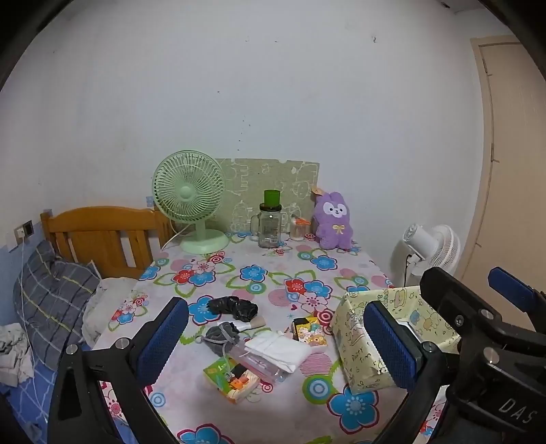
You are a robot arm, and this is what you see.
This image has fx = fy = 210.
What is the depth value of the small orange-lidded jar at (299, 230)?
Around 29.6 in.
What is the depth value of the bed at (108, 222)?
Around 27.6 in.
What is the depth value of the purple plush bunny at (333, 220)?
Around 27.7 in.
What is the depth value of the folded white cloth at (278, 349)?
Around 11.0 in.
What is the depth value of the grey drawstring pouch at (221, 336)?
Around 12.5 in.
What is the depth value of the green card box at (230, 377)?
Around 10.0 in.
